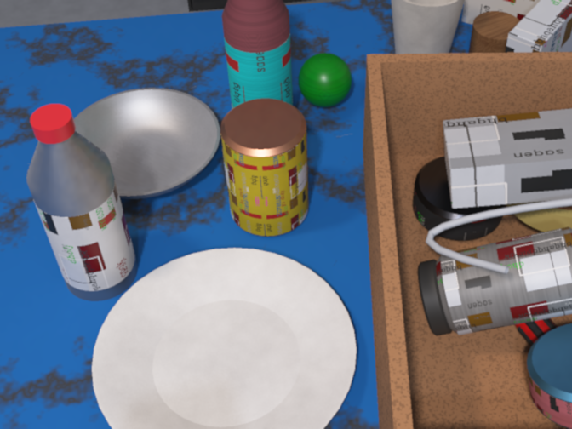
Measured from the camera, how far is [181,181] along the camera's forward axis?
773 millimetres

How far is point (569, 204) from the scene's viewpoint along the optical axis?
634 millimetres

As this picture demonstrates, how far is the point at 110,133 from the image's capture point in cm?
85.8

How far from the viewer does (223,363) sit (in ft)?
2.22

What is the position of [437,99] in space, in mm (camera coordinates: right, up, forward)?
(143, 108, 776)

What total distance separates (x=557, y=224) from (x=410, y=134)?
17.4 cm

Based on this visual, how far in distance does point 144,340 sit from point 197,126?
0.832ft

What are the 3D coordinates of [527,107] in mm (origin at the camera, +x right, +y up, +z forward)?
(229, 101, 781)

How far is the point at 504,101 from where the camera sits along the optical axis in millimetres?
776

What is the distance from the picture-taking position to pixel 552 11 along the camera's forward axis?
2.807 feet

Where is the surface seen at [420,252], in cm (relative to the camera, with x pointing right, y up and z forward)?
(12.1, -3.4, 74.6)

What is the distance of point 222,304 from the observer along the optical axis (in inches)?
28.15

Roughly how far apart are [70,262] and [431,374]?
30.9 cm

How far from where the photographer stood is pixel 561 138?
0.68 meters

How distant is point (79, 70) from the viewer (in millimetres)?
948
